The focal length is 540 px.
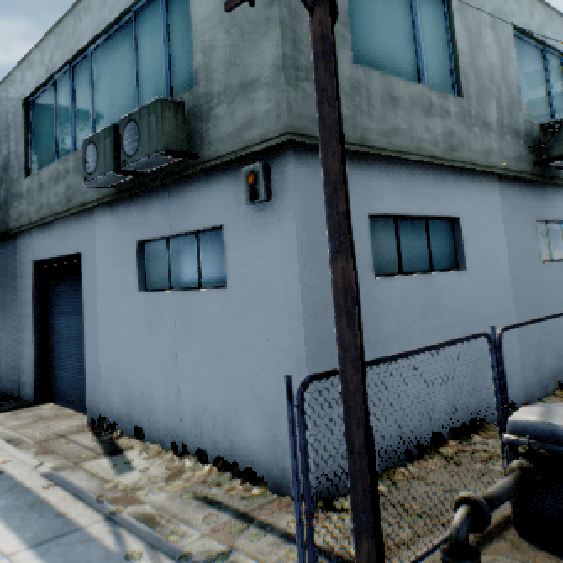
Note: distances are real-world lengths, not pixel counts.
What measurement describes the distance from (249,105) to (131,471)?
20.8 feet

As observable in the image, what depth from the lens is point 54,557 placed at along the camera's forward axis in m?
6.64

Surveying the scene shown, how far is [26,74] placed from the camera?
14.7m

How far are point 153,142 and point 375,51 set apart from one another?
13.8 feet

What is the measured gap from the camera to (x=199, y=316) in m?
9.26

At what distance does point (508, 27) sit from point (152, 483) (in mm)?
12437

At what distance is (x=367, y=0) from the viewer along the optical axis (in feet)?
29.6

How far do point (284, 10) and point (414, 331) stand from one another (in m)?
5.52

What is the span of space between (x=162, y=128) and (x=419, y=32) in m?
5.41

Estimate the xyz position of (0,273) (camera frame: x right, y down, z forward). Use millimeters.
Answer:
(-9252, -348, 17332)

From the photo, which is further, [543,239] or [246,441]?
[543,239]

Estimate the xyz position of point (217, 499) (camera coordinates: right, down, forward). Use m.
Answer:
(-0.93, 3.01, 8.03)

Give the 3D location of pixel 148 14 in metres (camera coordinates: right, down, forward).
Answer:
(-2.65, -5.35, 10.00)

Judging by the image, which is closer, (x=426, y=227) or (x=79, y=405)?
(x=426, y=227)

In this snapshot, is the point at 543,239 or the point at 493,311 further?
the point at 543,239

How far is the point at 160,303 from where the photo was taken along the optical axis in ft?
33.3

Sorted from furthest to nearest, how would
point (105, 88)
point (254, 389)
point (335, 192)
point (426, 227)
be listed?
point (105, 88) → point (426, 227) → point (254, 389) → point (335, 192)

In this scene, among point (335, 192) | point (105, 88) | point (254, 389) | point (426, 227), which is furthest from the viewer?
point (105, 88)

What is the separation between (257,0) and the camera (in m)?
7.46

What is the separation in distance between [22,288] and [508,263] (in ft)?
43.3

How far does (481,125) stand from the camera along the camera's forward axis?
1117 centimetres

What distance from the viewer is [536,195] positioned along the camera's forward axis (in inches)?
521

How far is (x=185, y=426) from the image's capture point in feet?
31.9
